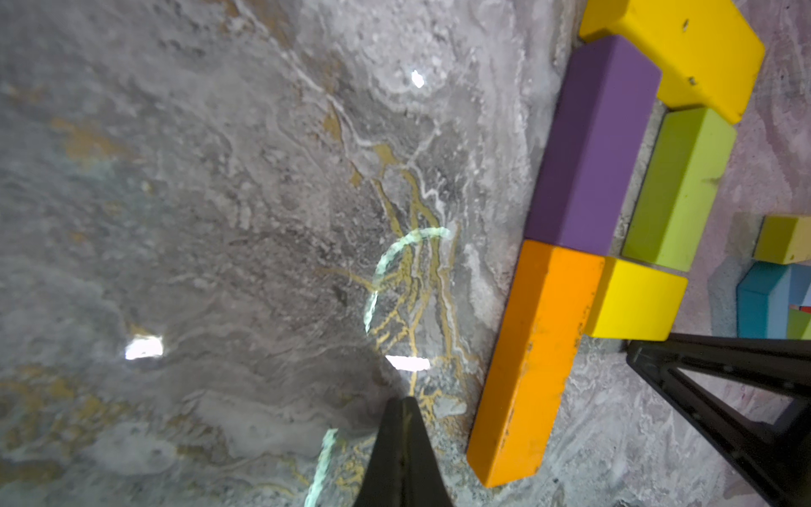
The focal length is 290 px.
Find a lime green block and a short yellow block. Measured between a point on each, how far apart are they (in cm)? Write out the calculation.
Lime green block: at (697, 136), depth ≈ 11.2 cm
Short yellow block: at (638, 301), depth ≈ 11.8 cm
Gap across the image ≈ 6.5 cm
Depth gap = 11.8 − 11.2 = 0.6 cm
Total distance = √(gap across the image² + depth gap²) = √(6.5² + 0.6²) = 6.5 cm
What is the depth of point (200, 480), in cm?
7.6
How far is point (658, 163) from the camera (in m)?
0.122
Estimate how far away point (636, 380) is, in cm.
16.4
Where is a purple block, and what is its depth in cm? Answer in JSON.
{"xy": [609, 88], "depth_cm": 8.6}
